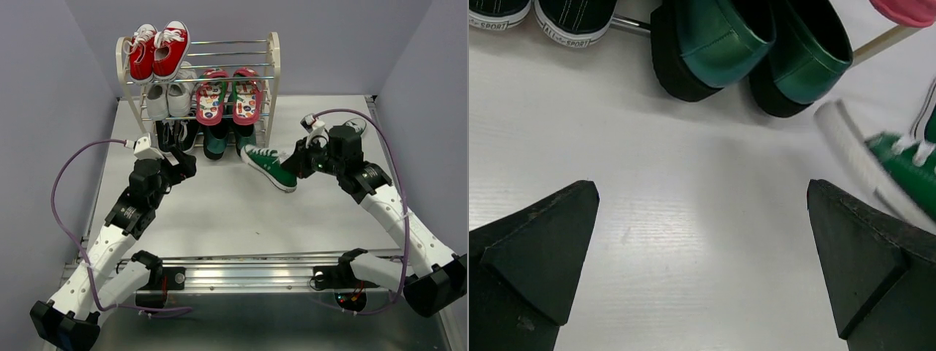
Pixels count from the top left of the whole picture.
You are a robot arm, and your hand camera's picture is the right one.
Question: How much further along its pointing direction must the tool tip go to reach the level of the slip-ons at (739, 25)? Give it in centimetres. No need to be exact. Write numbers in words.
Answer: Nineteen centimetres.

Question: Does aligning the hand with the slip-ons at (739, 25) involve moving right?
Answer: Yes.

